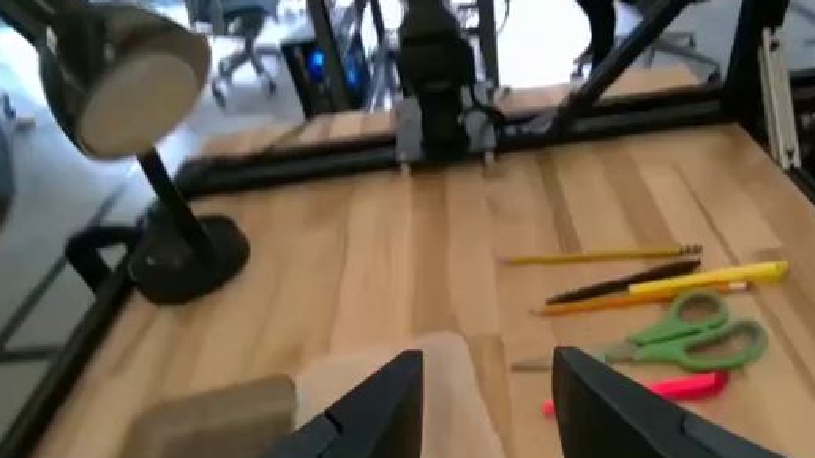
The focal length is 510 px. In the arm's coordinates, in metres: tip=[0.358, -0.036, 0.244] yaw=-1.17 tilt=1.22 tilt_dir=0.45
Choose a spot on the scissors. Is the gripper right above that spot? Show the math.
Scissors: at (689, 334)
Going straight down, the gripper lands: below the image
Offset right in the image ~ 0.155 m
Offset up in the image ~ 0.214 m
Image right, in the arm's axes = (cos(yaw), sin(yaw)) = (cos(-1.17), sin(-1.17)) = (0.390, -0.921)
Image up, in the arm's axes = (-sin(yaw), cos(yaw)) = (0.921, 0.390)
Move = offset right * image right + offset up * image up = 0.155 * (0.390, -0.921) + 0.214 * (0.921, 0.390) = (0.258, -0.059) m
Goal = tip + move = (0.358, -0.036) + (0.258, -0.059) = (0.616, -0.095) m
Length of the move = sqrt(0.258**2 + (-0.059)**2) = 0.265 m
Lined up (within 0.02 m)? 0.265 >= 0.02, so no
